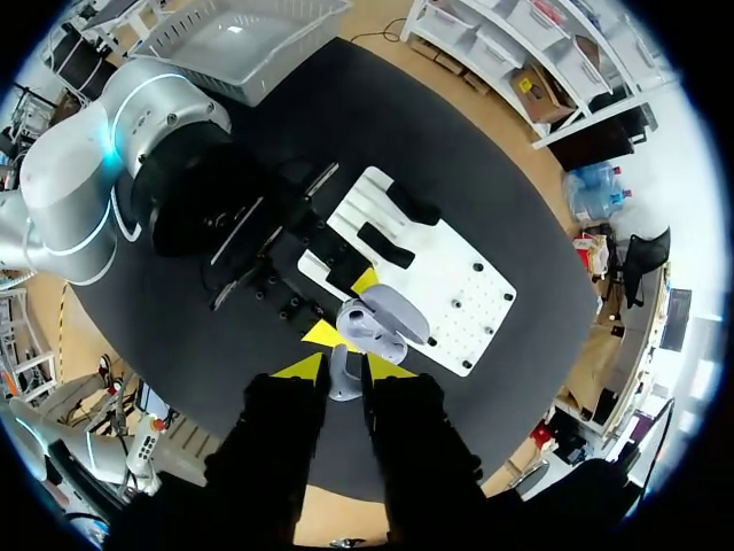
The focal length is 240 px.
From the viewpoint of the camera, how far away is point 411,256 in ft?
0.841

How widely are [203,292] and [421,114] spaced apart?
39.3cm

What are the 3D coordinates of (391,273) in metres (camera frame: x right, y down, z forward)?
(0.047, 0.007, 0.293)

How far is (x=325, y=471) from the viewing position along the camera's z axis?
0.305 meters

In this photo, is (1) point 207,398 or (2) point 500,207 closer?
(1) point 207,398

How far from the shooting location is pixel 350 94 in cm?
28.4

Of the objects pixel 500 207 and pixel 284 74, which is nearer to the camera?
pixel 284 74

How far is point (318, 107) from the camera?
0.280 m

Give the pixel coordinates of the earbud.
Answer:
[345, 377]

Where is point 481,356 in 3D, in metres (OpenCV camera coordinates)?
(0.201, 0.139, 0.325)

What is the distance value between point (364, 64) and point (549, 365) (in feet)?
2.193

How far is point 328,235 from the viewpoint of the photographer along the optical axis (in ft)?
0.480

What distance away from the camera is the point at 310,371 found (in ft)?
0.281

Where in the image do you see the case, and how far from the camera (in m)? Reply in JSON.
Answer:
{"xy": [384, 320], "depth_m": 0.140}

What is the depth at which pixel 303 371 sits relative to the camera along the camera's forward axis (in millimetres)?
86

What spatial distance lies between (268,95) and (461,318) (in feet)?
1.379

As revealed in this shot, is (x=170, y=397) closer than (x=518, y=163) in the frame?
Yes

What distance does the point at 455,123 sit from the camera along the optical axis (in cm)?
30.6

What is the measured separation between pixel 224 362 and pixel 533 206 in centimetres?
54.7
